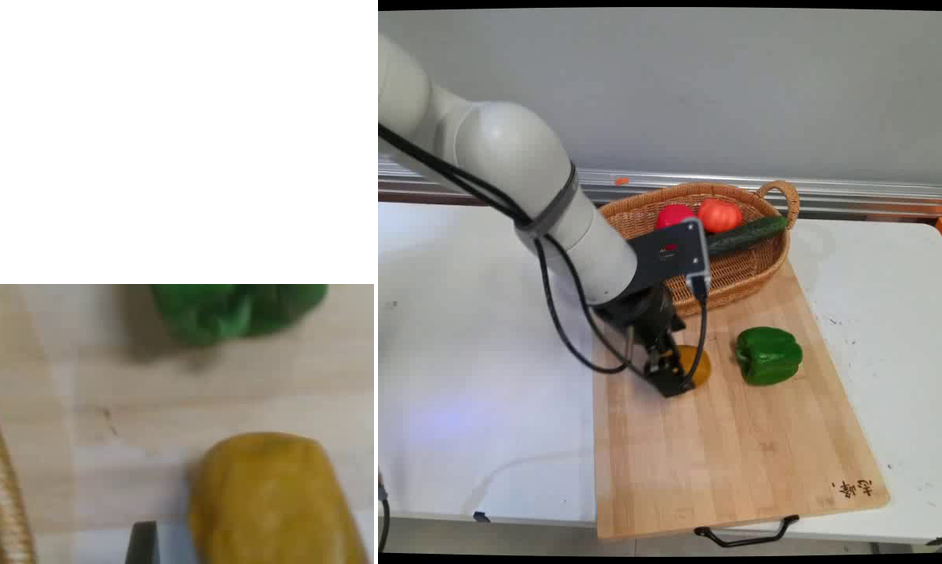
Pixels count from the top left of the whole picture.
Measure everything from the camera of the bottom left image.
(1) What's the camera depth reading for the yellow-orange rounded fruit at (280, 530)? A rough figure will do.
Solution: 213 mm.
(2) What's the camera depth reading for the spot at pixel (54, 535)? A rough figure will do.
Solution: 264 mm.
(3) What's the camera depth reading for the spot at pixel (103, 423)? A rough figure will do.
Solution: 270 mm.
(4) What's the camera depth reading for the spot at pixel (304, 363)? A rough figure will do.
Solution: 269 mm.
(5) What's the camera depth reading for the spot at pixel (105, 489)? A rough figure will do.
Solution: 266 mm.
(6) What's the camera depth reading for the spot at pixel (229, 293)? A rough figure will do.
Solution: 222 mm.
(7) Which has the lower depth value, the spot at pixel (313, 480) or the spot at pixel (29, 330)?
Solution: The spot at pixel (313, 480).
